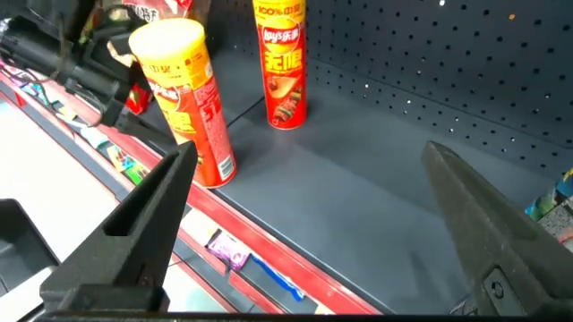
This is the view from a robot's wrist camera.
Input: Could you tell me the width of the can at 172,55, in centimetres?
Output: 6.2cm
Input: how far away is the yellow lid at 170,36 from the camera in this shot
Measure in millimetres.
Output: 273mm
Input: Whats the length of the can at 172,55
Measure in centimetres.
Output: 20.9cm
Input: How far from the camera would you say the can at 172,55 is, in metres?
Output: 0.260m
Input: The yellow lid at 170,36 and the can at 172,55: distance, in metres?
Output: 0.027m
